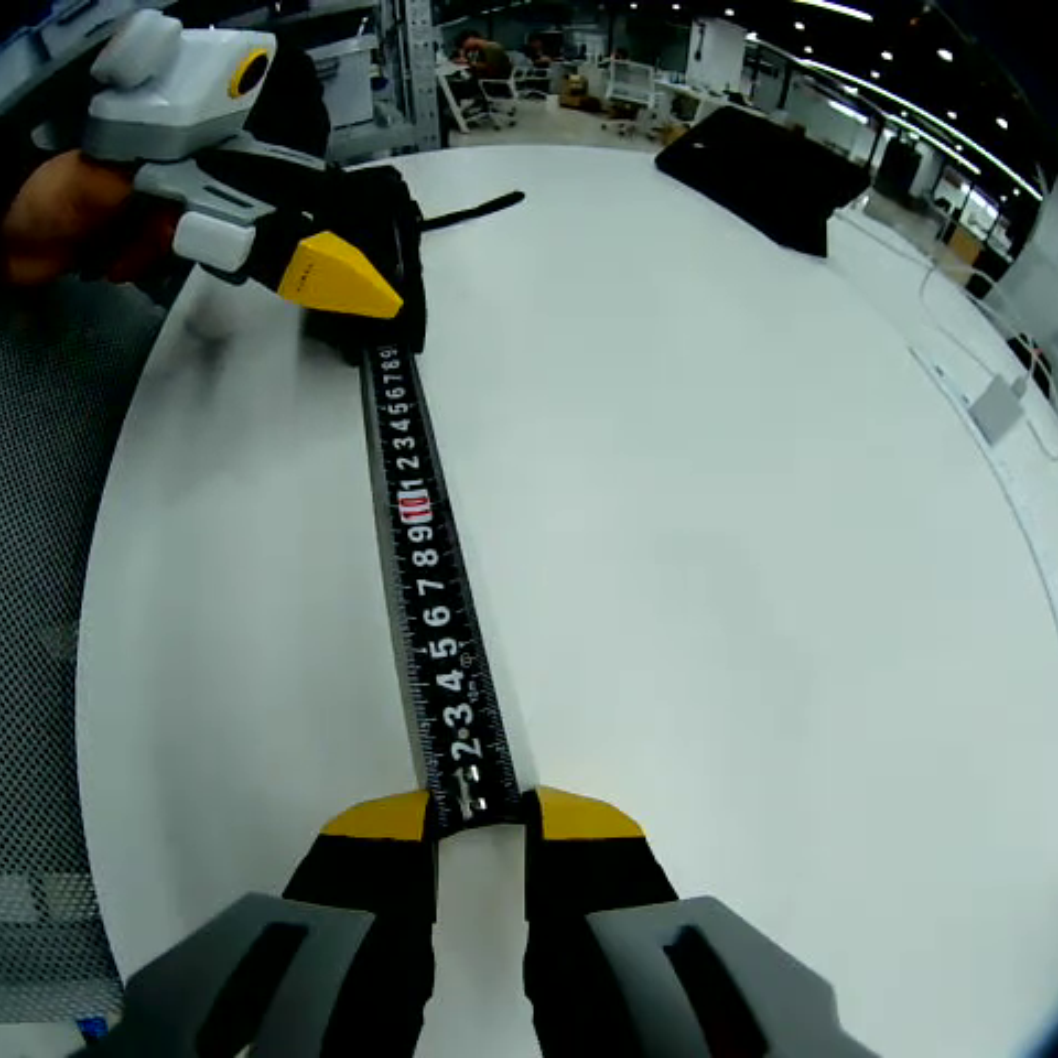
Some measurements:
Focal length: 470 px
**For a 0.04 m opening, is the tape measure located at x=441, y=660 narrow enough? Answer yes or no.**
yes

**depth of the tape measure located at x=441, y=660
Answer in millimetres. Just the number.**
120

